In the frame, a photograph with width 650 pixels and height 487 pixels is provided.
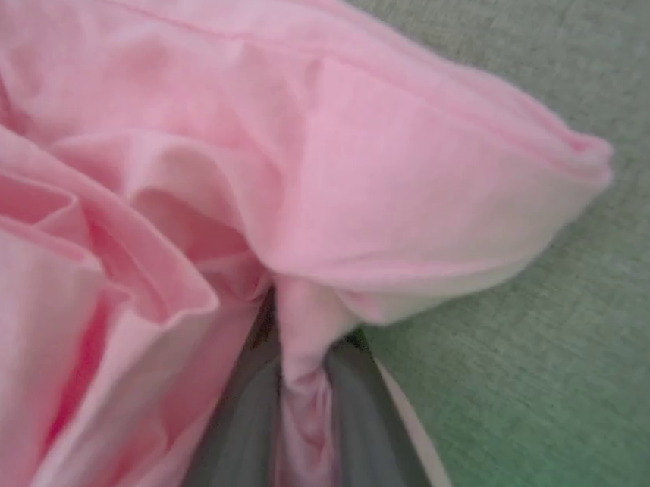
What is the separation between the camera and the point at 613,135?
8.3 centimetres

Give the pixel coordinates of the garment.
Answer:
(277,163)

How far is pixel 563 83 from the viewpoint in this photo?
0.283ft

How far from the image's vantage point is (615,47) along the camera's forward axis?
8.5cm

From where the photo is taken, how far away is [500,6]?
0.094 m

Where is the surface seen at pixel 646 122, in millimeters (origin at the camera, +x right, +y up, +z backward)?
(68, 26, -81)

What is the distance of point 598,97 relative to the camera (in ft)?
0.275

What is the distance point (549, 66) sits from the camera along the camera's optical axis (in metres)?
0.088

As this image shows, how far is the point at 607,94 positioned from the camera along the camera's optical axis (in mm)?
83

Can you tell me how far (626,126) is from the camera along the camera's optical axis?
0.268 ft
